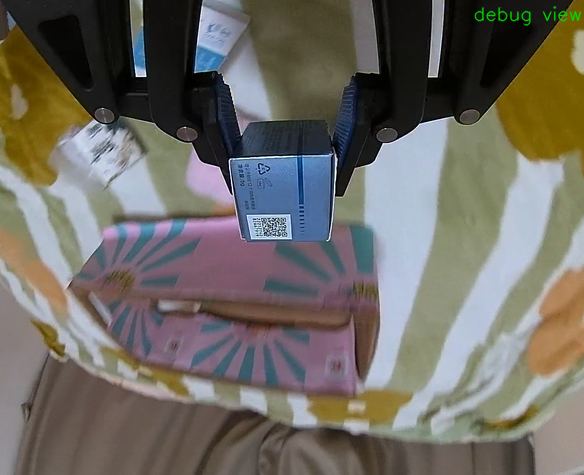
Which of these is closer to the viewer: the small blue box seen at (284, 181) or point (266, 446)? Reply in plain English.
Of the small blue box seen at (284, 181) and point (266, 446), the one in front from the camera's view is the small blue box seen at (284, 181).
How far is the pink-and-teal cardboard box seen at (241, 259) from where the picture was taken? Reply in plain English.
In this image, the depth of the pink-and-teal cardboard box seen at (241, 259) is roughly 25 centimetres.
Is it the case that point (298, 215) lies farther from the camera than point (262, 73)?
nope
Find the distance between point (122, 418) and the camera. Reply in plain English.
Looking through the camera, point (122, 418) is about 76 centimetres away.
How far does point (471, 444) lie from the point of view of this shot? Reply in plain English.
In camera coordinates, point (471, 444) has a depth of 55 centimetres.
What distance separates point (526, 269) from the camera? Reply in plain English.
Measured from the camera, point (526, 269) is 25 centimetres away.
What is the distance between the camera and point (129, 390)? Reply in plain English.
The estimated depth of point (129, 390) from the camera is 85 centimetres.
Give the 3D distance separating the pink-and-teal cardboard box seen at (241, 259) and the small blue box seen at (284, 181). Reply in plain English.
Measured in 3D, the distance from the pink-and-teal cardboard box seen at (241, 259) to the small blue box seen at (284, 181) is 16 centimetres.
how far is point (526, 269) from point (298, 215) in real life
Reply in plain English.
Taking depth into account, point (298, 215) and point (526, 269) are 31 centimetres apart.
